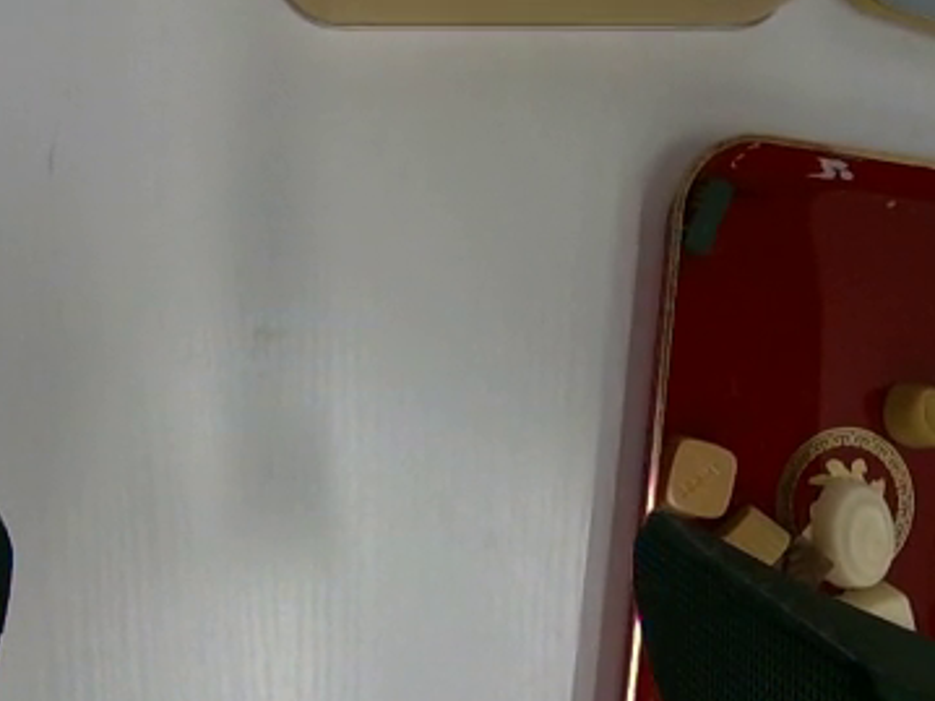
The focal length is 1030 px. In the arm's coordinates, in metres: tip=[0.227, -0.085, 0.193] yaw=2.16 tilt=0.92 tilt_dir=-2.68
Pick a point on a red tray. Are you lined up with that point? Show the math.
Red tray: pixel (858, 274)
Going straight down, the gripper lands at: (232, 493)
Error right in the picture ~ 0.221 m
Error up in the picture ~ 0.076 m
Picture right, in the arm's axes = (cos(yaw), sin(yaw)) = (cos(2.16), sin(2.16)) = (-0.556, 0.831)
Picture up, in the arm's axes = (-sin(yaw), cos(yaw)) = (-0.831, -0.556)
Move = error right * picture right + error up * picture up = 0.221 * (-0.556, 0.831) + 0.076 * (-0.831, -0.556) = (-0.186, 0.141) m
New position = tip + move = (0.227, -0.085) + (-0.186, 0.141) = (0.041, 0.056) m
Length of the move = sqrt((-0.186)**2 + 0.141**2) = 0.233 m
Lined up (within 0.02 m)? 0.233 >= 0.02, so no
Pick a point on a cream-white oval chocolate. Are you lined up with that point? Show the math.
Cream-white oval chocolate: pixel (852, 527)
Going straight down, the gripper lands at: (232, 493)
Error right in the picture ~ 0.210 m
Error up in the picture ~ -0.013 m
Picture right, in the arm's axes = (cos(yaw), sin(yaw)) = (cos(2.16), sin(2.16)) = (-0.556, 0.831)
Picture up, in the arm's axes = (-sin(yaw), cos(yaw)) = (-0.831, -0.556)
Move = error right * picture right + error up * picture up = 0.210 * (-0.556, 0.831) + (-0.013) * (-0.831, -0.556) = (-0.106, 0.182) m
New position = tip + move = (0.227, -0.085) + (-0.106, 0.182) = (0.121, 0.097) m
Length of the move = sqrt((-0.106)**2 + 0.182**2) = 0.211 m
Lined up (within 0.02 m)? 0.211 >= 0.02, so no
